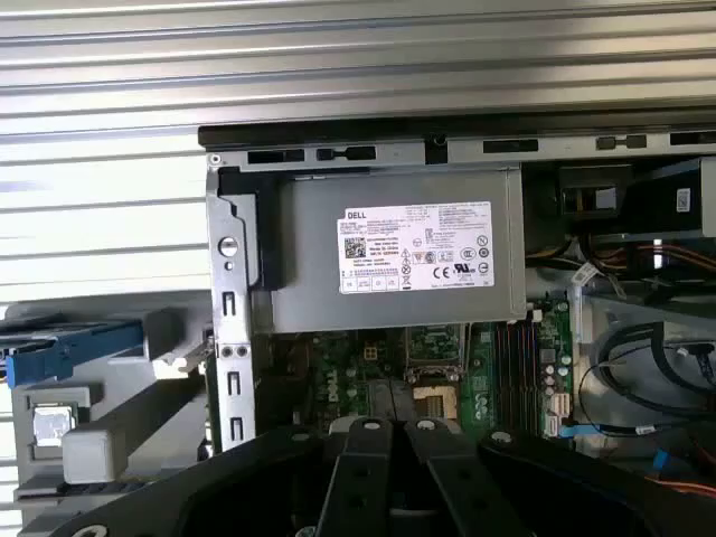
Prompt: Q: distance between the power supply near (391, 246) and the green motherboard near (369, 369) in centimeters? Tell me briefly.
Response: Best guess: 17.4 centimeters.

Prompt: Need depth of the power supply near (391, 246) from the camera. (in centimeters) Tell me briefly.
Response: 22.2 centimeters from the camera.

Prompt: which of the spot at (537, 196) and the spot at (445, 126) does the camera see from farther away
Tell me briefly.
Response: The spot at (537, 196), I'd say.

Prompt: Which is nearer to us in this shot, the spot at (611, 137) or the spot at (101, 170)? Tell me briefly.
Response: the spot at (611, 137)

Prompt: is the spot at (26, 187) closer than 20 centimeters to the camera
(Y/N)
Response: N

Prompt: So how far away from us is the spot at (225, 271) in this picture in centimeters? Tell me briefly.
Response: The camera is 20.7 centimeters from the spot at (225, 271).

Prompt: Along the viewing direction, how far away is the green motherboard near (369, 369) in centimeters? Tell me briefly.
Response: Depth: 36.9 centimeters.

